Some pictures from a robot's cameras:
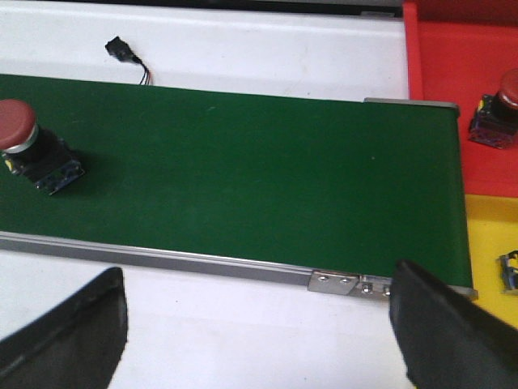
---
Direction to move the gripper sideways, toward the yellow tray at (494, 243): right.
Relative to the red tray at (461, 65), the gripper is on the left.
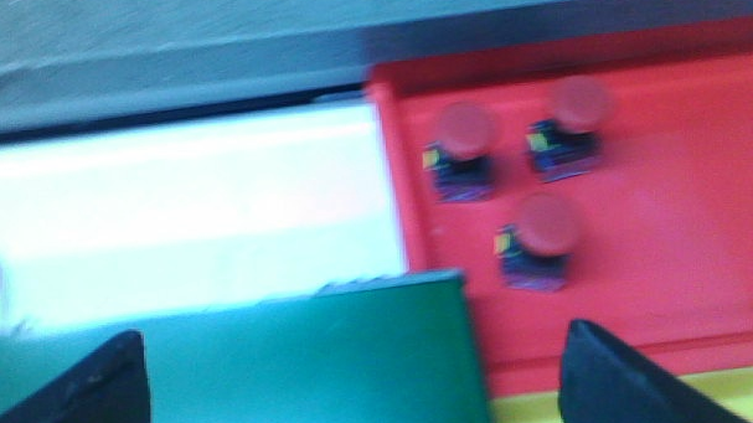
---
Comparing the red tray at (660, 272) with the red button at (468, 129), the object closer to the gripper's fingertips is the red button.
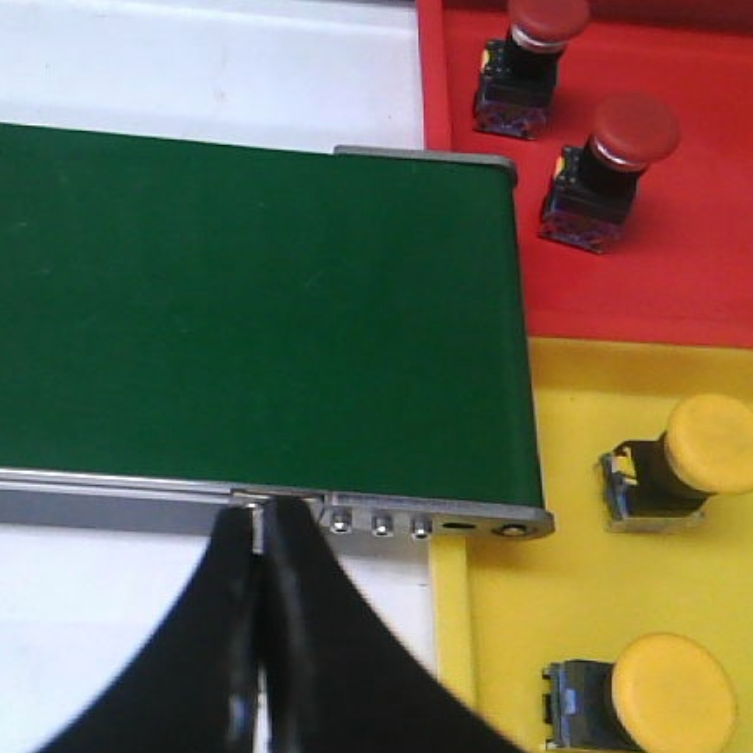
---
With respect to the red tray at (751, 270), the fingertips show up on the left side of the frame.
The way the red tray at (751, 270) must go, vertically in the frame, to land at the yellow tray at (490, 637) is down.
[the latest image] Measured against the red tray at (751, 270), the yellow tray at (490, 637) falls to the left in the image.
